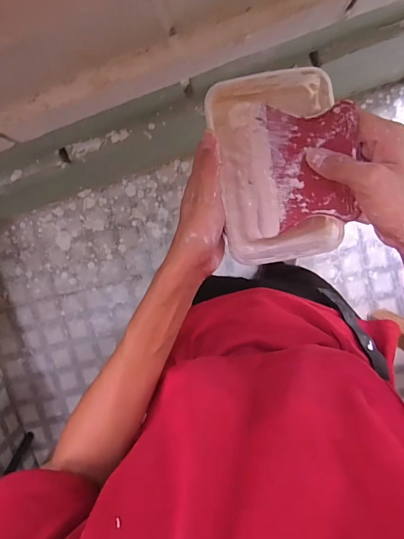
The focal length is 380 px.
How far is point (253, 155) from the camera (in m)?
0.338
